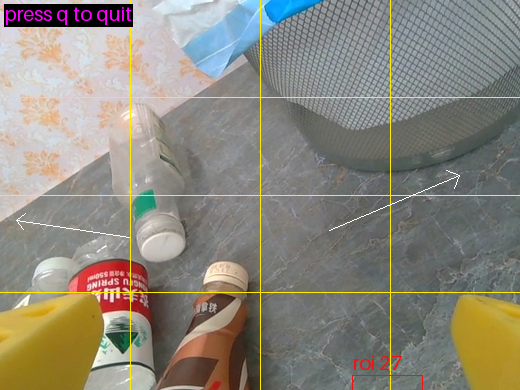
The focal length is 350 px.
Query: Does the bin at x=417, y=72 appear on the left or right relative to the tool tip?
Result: Right
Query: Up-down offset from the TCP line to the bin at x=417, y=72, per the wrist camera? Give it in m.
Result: 0.038 m up
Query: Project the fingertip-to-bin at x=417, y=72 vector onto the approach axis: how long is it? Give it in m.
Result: Approximately 0.139 m
